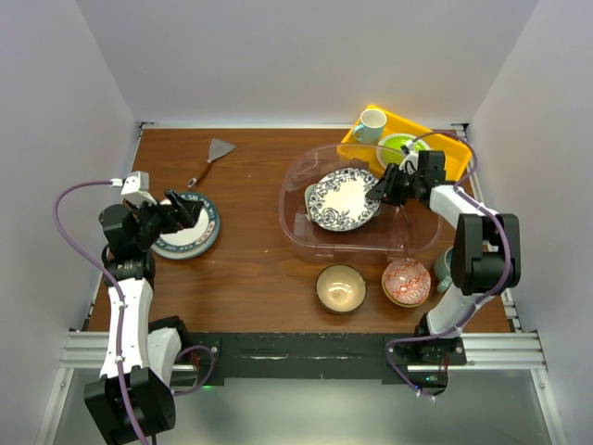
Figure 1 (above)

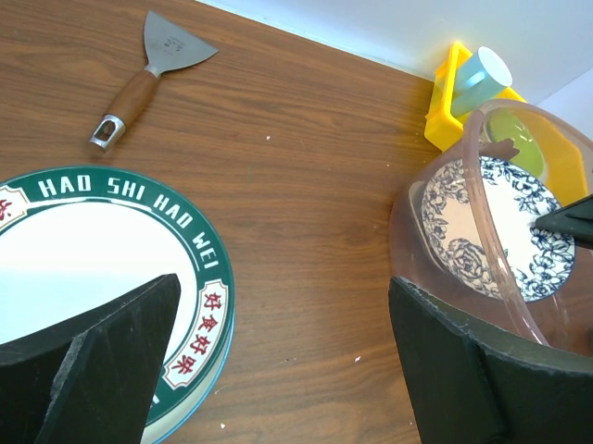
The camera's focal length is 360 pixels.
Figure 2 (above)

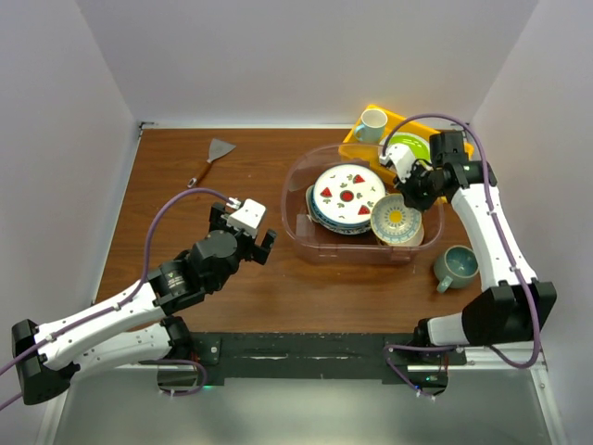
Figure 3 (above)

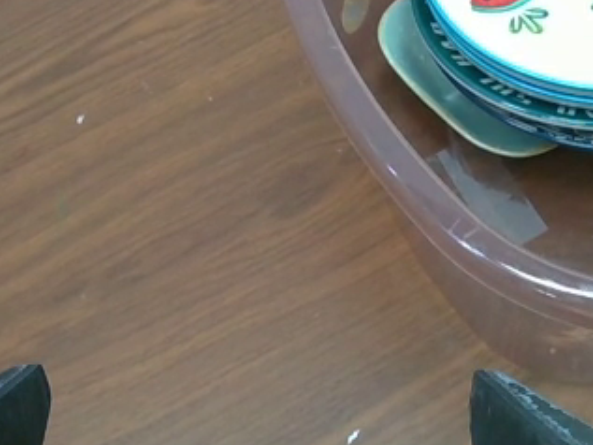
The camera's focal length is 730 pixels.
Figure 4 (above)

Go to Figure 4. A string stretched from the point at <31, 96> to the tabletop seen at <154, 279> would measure 17.5 cm.
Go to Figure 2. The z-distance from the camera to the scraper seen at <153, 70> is 37.9 cm.
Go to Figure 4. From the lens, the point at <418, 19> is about 38.9 cm away.
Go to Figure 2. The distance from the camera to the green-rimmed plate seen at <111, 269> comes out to 27.9 cm.
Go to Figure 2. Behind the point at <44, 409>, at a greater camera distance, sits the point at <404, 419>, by 30.5 cm.
